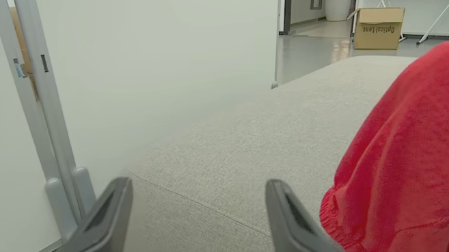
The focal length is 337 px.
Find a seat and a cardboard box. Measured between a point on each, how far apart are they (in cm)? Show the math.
Seat: pixel (244, 189), depth ≈ 45.1 cm
Cardboard box: pixel (378, 28), depth ≈ 307.2 cm
Gap across the image ≈ 213.9 cm
Depth gap = 307.2 - 45.1 = 262.1 cm
Straight-line distance = √(gap across the image² + depth gap²) = √(213.9² + 262.1²) = 338.3 cm
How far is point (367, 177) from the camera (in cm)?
23.8
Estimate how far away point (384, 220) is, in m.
0.224
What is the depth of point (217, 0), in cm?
101.2
